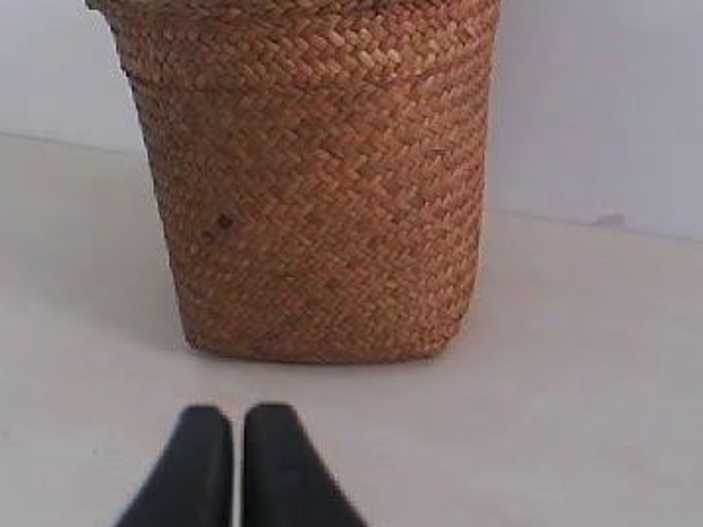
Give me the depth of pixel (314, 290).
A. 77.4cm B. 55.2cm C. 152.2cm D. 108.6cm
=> B.
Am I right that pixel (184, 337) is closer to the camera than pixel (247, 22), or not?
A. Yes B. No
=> B.
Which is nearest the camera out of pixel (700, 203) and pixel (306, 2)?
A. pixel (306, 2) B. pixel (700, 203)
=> A.
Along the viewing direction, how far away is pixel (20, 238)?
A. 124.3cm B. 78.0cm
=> B.
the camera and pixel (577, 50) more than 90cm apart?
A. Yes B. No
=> B.
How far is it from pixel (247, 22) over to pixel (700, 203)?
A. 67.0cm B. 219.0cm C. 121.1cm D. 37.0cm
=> D.
